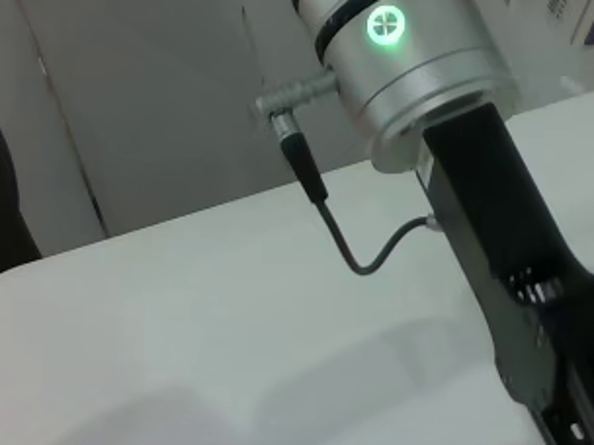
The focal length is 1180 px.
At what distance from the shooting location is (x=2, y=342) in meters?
0.692

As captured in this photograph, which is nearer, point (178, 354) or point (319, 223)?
point (178, 354)

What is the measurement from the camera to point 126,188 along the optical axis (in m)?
1.805

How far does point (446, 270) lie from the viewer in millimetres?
654

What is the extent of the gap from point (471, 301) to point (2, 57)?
1.204m

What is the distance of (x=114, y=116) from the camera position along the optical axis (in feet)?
5.742

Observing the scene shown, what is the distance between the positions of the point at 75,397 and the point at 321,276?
0.502 feet

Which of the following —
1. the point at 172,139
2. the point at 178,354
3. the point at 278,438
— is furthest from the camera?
the point at 172,139

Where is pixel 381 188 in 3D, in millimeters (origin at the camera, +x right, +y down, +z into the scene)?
(56, -23, 773)

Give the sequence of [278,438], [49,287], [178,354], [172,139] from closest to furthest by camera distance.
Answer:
[278,438]
[178,354]
[49,287]
[172,139]

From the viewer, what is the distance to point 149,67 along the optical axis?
173.0 cm

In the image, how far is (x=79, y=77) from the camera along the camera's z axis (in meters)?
1.713

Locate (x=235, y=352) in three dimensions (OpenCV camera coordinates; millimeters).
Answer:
(-32, 69, 625)

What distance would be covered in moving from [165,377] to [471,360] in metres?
0.160

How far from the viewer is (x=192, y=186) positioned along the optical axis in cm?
182.9

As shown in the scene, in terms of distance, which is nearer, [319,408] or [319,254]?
[319,408]

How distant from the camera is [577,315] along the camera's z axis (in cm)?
35.1

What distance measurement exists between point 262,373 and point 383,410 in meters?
0.078

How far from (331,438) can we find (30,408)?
6.82 inches

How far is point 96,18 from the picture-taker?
1681mm

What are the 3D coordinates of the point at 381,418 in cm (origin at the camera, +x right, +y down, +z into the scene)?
(3.9, 9.1, 54.2)

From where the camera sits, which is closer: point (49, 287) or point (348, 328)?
point (348, 328)

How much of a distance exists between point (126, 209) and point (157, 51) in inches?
10.03
